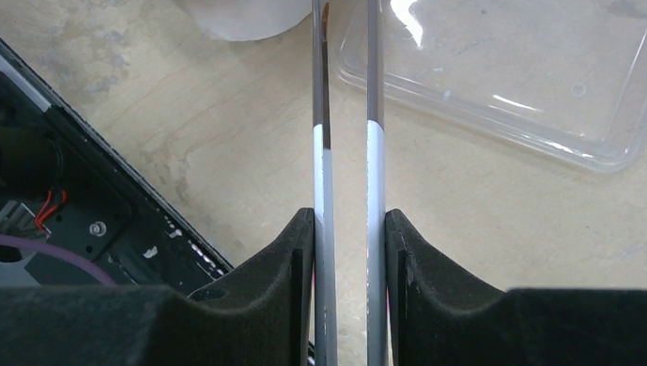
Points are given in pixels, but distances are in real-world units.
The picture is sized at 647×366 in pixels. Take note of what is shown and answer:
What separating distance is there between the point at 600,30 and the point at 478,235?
18.7cm

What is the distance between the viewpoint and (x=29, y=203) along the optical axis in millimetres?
371

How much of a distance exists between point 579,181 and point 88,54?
44.1 centimetres

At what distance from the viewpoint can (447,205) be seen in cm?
32.4

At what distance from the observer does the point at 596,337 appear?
31mm

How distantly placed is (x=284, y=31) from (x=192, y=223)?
186 mm

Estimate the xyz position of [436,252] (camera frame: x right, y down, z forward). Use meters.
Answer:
(0.028, 0.017, 0.099)

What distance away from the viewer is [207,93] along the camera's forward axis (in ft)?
1.191

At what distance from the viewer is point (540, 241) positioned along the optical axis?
309 mm

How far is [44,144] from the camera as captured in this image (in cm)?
36.6

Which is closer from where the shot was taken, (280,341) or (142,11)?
(280,341)

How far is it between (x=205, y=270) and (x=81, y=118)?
7.32 inches

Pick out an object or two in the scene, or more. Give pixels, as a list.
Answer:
- clear plastic tray [532, 48]

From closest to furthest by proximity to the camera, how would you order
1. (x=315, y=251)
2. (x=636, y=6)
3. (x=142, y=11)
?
(x=315, y=251) → (x=636, y=6) → (x=142, y=11)

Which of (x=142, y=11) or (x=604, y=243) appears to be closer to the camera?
(x=604, y=243)

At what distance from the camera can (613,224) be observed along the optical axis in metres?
0.298

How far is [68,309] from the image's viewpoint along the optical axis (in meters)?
0.035

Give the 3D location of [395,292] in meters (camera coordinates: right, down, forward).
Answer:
(0.018, 0.027, 0.098)
